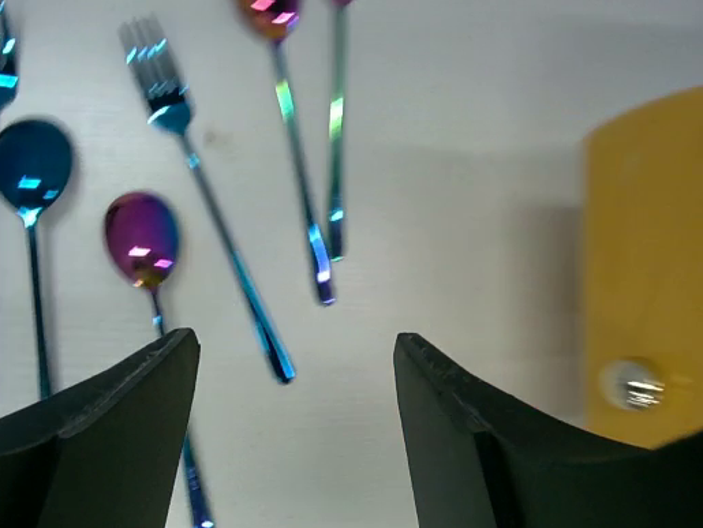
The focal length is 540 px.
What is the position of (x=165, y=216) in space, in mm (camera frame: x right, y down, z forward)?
(-100, -26, 282)

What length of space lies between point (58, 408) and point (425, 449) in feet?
0.23

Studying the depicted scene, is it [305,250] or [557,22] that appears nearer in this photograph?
[305,250]

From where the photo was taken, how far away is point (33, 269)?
0.27 m

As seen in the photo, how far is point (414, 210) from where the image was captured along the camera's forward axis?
33.4cm

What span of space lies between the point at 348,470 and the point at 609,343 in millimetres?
168

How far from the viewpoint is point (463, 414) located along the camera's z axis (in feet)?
0.29

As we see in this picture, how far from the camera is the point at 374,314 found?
0.33m

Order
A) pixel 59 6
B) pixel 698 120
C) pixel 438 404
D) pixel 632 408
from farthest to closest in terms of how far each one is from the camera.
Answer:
1. pixel 59 6
2. pixel 632 408
3. pixel 698 120
4. pixel 438 404

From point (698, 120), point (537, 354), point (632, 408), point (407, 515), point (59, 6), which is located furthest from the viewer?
point (537, 354)

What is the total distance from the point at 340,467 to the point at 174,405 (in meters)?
0.22

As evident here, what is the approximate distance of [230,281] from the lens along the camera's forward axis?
0.992 ft

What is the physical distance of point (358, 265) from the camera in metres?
0.32

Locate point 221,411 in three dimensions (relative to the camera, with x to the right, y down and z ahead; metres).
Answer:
(-0.075, 0.085, 0.301)

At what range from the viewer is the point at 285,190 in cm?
31.1

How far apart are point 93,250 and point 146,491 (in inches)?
8.22

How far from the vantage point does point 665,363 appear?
21.4 cm

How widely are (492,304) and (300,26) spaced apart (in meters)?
0.21

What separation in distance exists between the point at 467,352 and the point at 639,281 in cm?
13.7

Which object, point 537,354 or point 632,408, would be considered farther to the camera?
point 537,354

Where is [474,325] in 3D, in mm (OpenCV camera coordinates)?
(78, 40, 346)

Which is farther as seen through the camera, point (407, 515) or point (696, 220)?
point (407, 515)

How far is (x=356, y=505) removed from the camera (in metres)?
0.32
